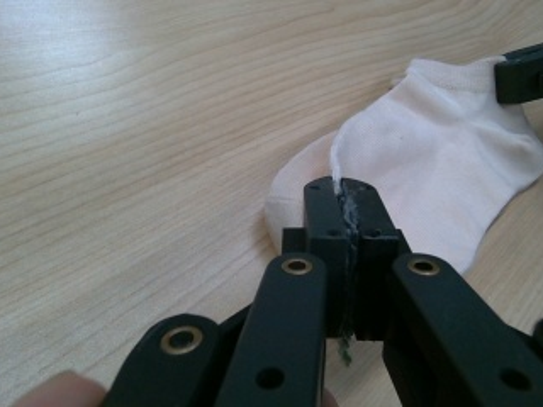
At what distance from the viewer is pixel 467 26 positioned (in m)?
0.30

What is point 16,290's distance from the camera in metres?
0.11

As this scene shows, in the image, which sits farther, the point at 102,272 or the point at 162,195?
the point at 162,195

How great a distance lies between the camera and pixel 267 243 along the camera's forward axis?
137mm

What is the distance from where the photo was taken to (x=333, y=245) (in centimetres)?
8.1

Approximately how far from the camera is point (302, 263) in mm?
77

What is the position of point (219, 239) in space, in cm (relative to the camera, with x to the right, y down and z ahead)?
(-1.9, 1.3, 13.6)

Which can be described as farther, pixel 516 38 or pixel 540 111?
pixel 516 38

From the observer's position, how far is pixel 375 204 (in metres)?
0.09

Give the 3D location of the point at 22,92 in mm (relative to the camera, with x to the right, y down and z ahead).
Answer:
(-99, -45, 154)

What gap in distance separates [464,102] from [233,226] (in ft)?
0.47

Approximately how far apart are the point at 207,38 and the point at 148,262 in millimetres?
133

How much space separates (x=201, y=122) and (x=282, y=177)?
1.89 inches

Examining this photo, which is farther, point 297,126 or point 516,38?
point 516,38

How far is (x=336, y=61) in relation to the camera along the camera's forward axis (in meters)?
0.22

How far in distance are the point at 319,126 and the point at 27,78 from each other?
5.02 inches

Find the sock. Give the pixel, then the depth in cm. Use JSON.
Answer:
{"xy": [440, 160], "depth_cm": 18.0}

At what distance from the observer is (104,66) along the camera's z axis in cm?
17.2
